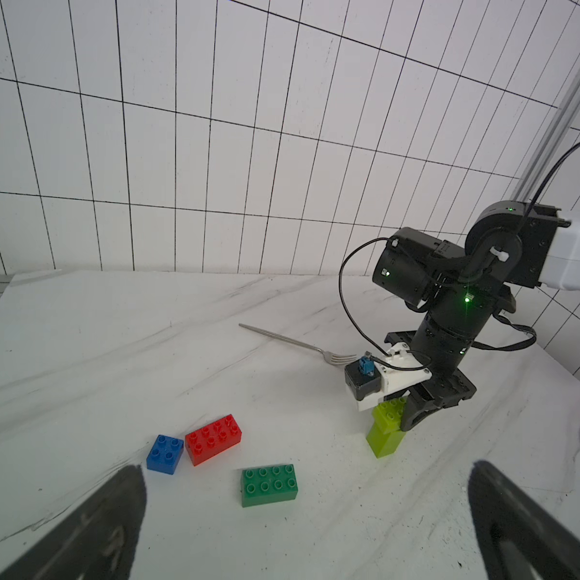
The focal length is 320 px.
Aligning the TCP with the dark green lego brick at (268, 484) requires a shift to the left.
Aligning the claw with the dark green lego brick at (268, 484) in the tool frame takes 34 mm left and 259 mm down.
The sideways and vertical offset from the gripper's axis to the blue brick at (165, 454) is 151 mm left and 230 mm down.
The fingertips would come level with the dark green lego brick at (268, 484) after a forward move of 173 mm.
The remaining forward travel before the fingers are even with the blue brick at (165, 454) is 187 mm.
